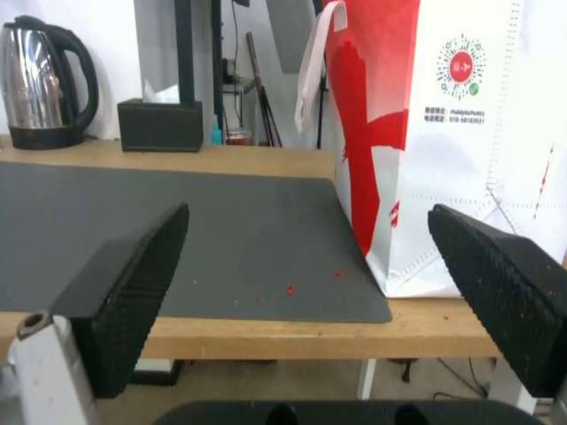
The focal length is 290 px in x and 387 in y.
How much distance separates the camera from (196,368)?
120.9cm

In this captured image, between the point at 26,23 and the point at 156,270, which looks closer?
the point at 156,270

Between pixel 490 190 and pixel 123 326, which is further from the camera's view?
pixel 490 190

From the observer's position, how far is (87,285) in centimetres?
7.4

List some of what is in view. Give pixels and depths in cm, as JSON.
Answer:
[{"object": "bag", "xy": [466, 148], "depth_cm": 28.5}]

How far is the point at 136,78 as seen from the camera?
2.743ft

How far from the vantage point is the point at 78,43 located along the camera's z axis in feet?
2.43

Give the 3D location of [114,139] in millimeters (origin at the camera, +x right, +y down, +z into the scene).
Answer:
(-531, -167, 877)

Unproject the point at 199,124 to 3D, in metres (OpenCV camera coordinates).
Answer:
(-0.242, -0.179, 0.792)

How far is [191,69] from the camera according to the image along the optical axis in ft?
3.12

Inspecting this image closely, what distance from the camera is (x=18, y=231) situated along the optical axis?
40.0cm

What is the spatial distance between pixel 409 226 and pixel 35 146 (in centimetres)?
89.2

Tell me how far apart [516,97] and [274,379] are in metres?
1.14

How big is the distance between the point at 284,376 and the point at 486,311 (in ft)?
4.05

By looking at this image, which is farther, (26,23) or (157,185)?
(26,23)

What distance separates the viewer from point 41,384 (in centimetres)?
5.9

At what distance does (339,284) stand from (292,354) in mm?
95

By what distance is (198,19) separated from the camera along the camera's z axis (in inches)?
44.42
